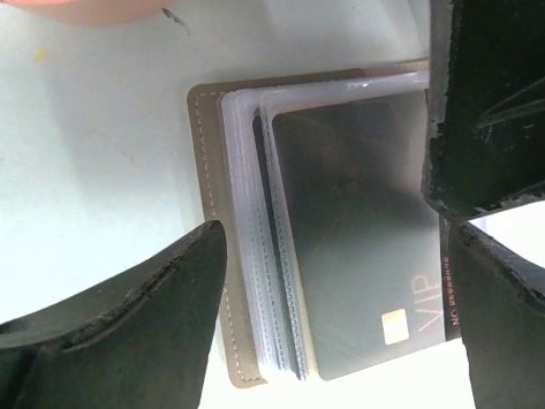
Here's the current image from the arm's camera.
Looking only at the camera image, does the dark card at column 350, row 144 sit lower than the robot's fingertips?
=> no
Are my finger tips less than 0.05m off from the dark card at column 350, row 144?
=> yes
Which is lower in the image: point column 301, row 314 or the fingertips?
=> point column 301, row 314
